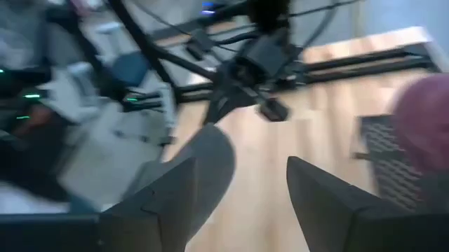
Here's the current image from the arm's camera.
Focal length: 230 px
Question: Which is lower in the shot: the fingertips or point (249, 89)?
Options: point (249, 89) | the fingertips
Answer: the fingertips

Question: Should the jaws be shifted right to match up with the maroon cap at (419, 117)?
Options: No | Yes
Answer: Yes

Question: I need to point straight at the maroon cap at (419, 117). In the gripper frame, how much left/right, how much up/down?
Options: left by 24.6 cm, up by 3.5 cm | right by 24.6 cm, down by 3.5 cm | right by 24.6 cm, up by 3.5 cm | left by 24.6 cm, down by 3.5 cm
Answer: right by 24.6 cm, down by 3.5 cm

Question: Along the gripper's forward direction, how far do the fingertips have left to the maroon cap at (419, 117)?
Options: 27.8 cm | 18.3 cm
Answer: 18.3 cm

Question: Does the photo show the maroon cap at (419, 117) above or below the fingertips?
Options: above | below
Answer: above

